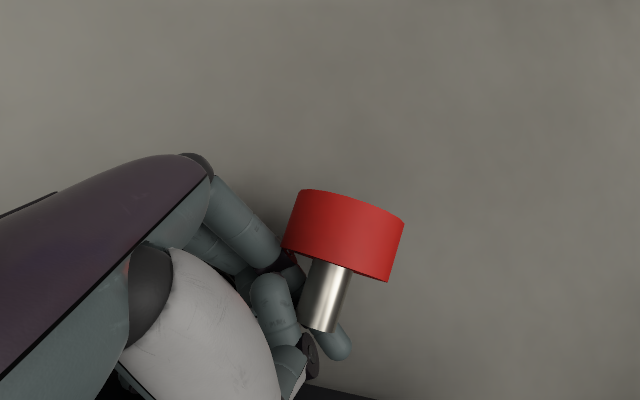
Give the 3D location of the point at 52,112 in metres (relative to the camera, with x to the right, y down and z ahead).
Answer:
(-0.124, -0.041, 0.171)

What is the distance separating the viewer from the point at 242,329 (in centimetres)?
8.7

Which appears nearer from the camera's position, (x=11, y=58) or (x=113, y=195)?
(x=113, y=195)

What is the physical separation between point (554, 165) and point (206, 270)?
0.960ft

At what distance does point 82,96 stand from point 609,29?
1.332ft

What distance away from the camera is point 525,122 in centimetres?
27.8

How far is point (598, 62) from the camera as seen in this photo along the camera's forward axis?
31.3 cm

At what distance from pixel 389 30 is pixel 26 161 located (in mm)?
214

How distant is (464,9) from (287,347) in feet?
0.844

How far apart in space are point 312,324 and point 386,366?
106 mm

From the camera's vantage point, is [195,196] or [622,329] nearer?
[195,196]

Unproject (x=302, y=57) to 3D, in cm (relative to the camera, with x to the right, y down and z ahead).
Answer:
(-1.0, -8.4, 21.7)

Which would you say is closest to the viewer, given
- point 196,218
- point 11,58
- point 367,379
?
point 196,218

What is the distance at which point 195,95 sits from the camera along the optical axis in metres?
0.194

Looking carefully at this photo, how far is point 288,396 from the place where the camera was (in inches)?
4.37

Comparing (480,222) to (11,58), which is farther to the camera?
(480,222)

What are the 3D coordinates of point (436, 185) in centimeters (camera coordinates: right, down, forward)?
(7.8, -1.0, 24.6)

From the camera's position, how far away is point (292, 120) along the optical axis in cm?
21.2

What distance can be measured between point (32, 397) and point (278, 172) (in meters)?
0.163

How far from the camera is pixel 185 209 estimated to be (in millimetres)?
100

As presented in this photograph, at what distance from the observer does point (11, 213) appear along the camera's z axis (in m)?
0.080

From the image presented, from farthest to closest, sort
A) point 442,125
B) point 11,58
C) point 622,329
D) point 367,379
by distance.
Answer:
point 622,329, point 442,125, point 367,379, point 11,58

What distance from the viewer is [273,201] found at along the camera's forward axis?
20.5 centimetres
